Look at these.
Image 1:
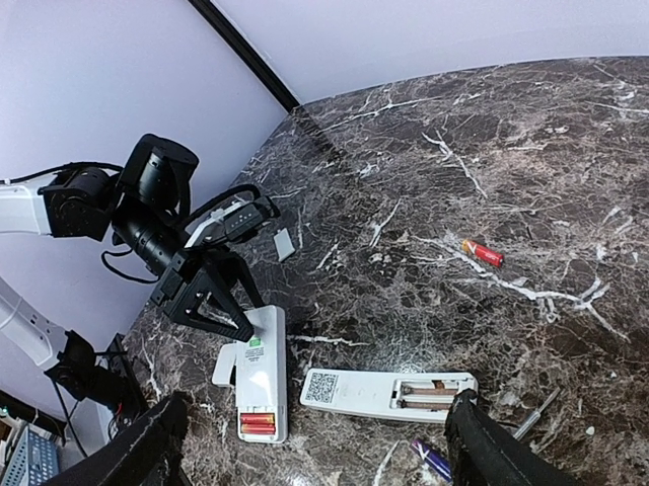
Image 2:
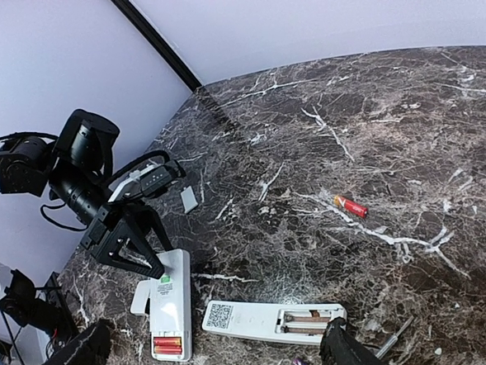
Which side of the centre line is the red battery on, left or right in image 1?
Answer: right
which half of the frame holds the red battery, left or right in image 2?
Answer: right
